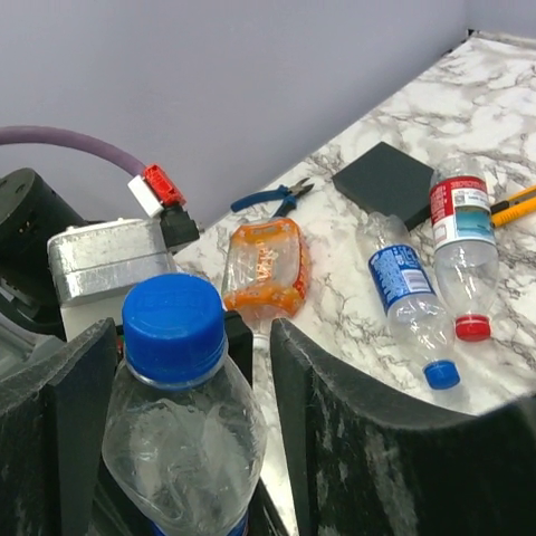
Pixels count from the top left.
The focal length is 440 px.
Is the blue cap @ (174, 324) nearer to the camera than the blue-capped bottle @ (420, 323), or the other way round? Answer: blue cap
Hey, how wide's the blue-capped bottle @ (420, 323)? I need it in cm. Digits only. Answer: 5.8
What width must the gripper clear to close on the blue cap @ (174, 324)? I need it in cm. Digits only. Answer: 2.7
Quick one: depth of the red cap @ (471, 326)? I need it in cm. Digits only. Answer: 45.0
